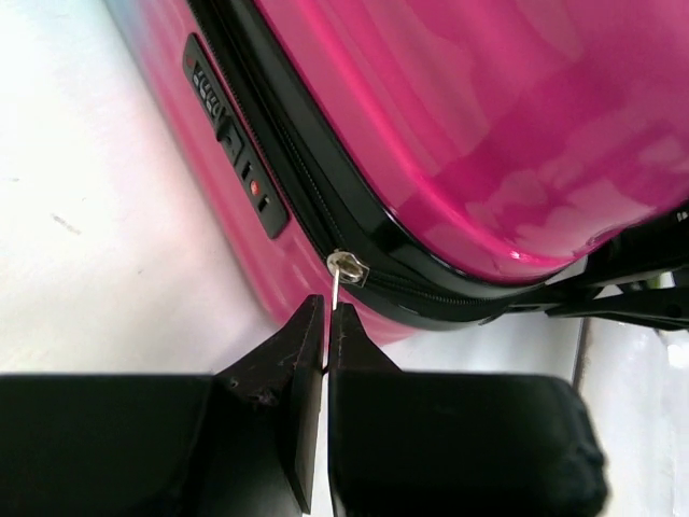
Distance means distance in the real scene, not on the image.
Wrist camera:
The direct distance between the spot at column 99, row 333 and the spot at column 67, row 85 works out to 14.9 cm.
Looking through the camera, the spot at column 90, row 115 is about 24.5 cm away.
The range from the camera to the spot at column 67, row 85 is 24.4 cm.
From where the picture was taken, the spot at column 412, row 154 is about 12.2 cm away.
